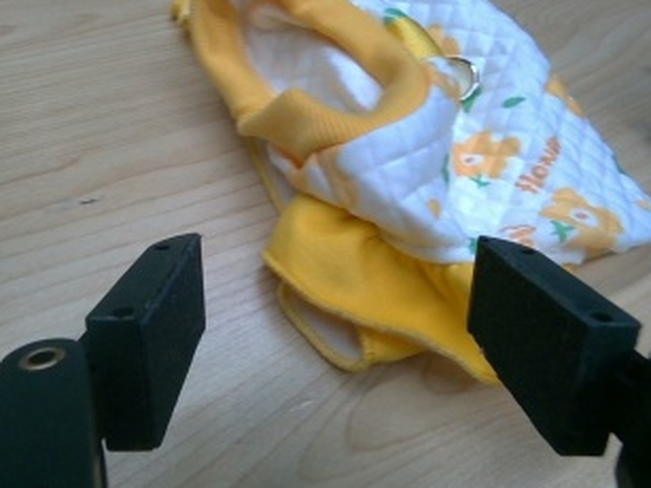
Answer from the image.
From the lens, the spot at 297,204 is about 14.2 cm away.
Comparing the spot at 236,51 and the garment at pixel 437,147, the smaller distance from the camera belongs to the garment at pixel 437,147.
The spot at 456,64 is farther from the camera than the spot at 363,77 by 4.3 cm.
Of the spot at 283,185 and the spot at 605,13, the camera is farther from the spot at 605,13.
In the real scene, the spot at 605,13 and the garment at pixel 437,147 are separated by 29.1 cm, point to point.
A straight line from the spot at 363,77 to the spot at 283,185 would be 4.9 cm long.
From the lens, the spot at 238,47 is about 18.5 cm away.
